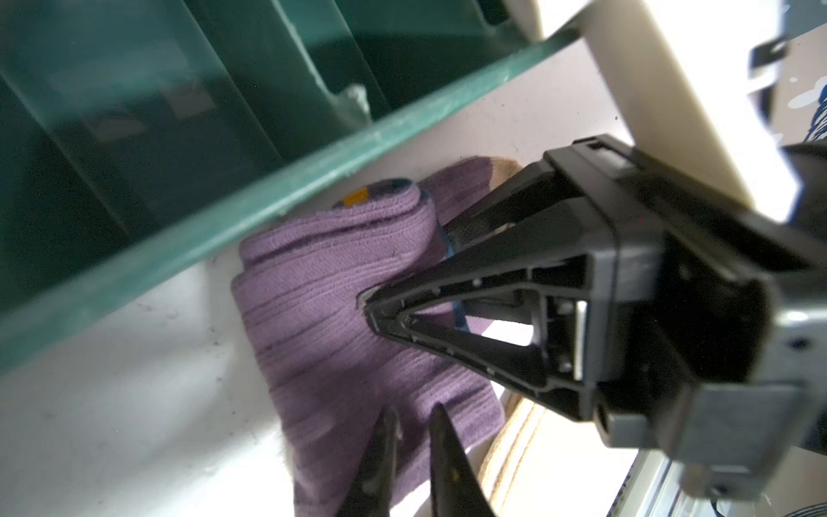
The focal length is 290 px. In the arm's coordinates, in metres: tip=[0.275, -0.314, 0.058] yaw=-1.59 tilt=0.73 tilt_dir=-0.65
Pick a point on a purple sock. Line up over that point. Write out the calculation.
Purple sock: pixel (334, 370)
Spot straight below the gripper: (387, 405)
Error right in the picture: about -0.019 m
Error up in the picture: about 0.013 m
Picture right, in the arm's axes = (cos(yaw), sin(yaw)) = (cos(-1.59), sin(-1.59)) = (-0.019, -1.000)
Picture up, in the arm's axes = (-sin(yaw), cos(yaw)) = (1.000, -0.019)
Move = error right * picture right + error up * picture up = -0.019 * (-0.019, -1.000) + 0.013 * (1.000, -0.019) = (0.013, 0.019) m
New position = tip + move = (0.275, -0.314) + (0.013, 0.019) = (0.288, -0.295) m
Length of the move = sqrt(0.013^2 + 0.019^2) = 0.023 m
Lined up to begin with (within 0.02 m)? 0.023 >= 0.02, so no
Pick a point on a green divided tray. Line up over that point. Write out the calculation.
Green divided tray: pixel (185, 115)
Spot straight below the gripper: (387, 405)
Error right in the picture: about -0.072 m
Error up in the picture: about 0.100 m
Picture right, in the arm's axes = (cos(yaw), sin(yaw)) = (cos(-1.59), sin(-1.59)) = (-0.019, -1.000)
Picture up, in the arm's axes = (-sin(yaw), cos(yaw)) = (1.000, -0.019)
Move = error right * picture right + error up * picture up = -0.072 * (-0.019, -1.000) + 0.100 * (1.000, -0.019) = (0.101, 0.070) m
New position = tip + move = (0.275, -0.314) + (0.101, 0.070) = (0.376, -0.244) m
Length of the move = sqrt(0.101^2 + 0.070^2) = 0.123 m
Lined up to begin with (within 0.02 m)? 0.123 >= 0.02, so no
